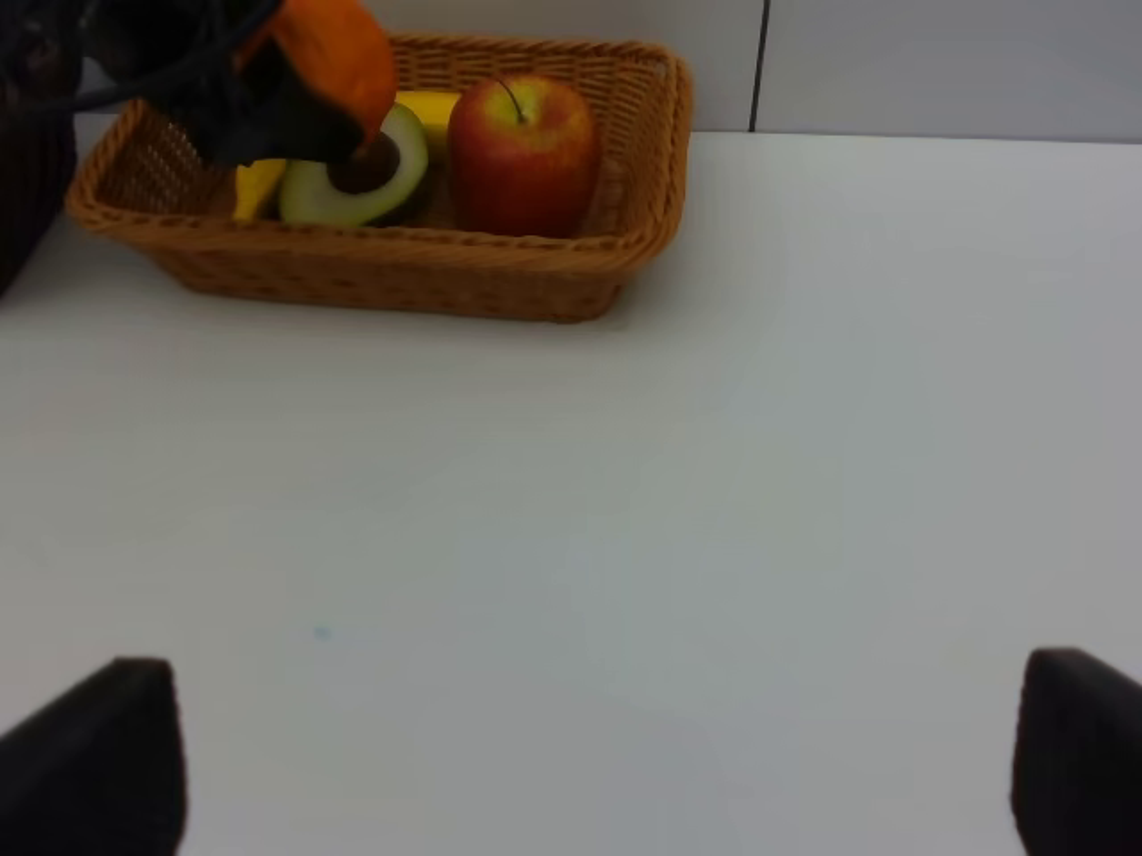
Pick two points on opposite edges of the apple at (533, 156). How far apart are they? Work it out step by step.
Actual size ≈ 7.8 cm
Edge pixels: (448, 156), (600, 156)
Size in the image = 600 - 448 = 152 px
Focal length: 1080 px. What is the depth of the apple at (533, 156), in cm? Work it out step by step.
Depth = focal length · actual size / size in the image = 1080 · 7.8 / 152 = 55.4 cm
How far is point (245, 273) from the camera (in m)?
0.552
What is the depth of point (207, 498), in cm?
48.9
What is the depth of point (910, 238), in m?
0.631
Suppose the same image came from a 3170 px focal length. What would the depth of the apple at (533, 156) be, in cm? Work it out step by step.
Depth = focal length · actual size / size in the image = 3170 · 7.8 / 152 = 162.7 cm
